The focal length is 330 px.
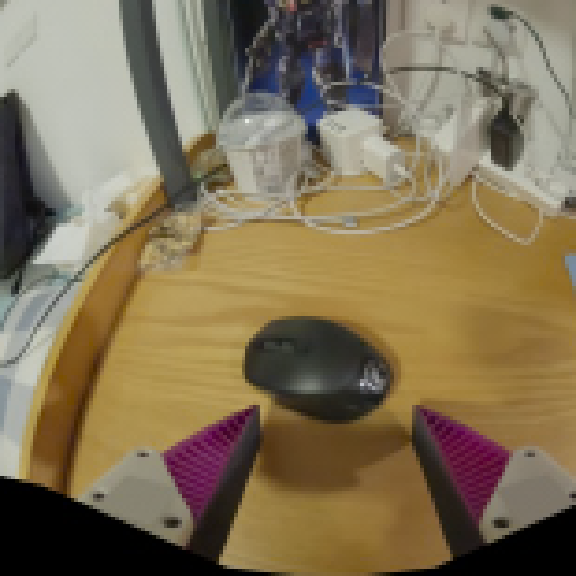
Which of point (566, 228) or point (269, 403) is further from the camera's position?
point (566, 228)

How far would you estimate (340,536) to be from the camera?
0.500 ft

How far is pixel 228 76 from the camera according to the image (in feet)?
1.237

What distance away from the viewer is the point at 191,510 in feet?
0.244

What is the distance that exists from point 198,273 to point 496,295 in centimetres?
27.3

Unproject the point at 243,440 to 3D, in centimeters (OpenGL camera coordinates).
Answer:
(-2.1, -6.5, -12.8)

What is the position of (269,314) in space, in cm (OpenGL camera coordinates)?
(-1.5, -2.1, -26.3)

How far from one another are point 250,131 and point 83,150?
1.780 ft

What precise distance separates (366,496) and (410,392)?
0.079 meters

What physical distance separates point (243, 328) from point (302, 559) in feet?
0.588

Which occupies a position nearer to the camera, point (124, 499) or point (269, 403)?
point (124, 499)

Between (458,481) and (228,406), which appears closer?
(458,481)

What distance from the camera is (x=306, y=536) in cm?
15.6

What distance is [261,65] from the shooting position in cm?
33.9

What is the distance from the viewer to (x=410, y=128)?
1.387 ft

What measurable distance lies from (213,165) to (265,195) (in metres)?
0.097

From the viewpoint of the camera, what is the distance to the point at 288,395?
19.6cm

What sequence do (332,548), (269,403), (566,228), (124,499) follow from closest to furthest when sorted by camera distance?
(124,499) → (332,548) → (269,403) → (566,228)

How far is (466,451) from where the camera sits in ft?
0.324

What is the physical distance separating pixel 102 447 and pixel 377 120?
43.0 cm

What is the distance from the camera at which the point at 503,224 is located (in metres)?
0.293

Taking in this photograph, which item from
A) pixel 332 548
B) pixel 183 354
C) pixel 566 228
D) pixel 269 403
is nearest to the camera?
pixel 332 548

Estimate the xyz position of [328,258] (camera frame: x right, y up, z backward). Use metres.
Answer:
(0.037, 0.027, -0.292)
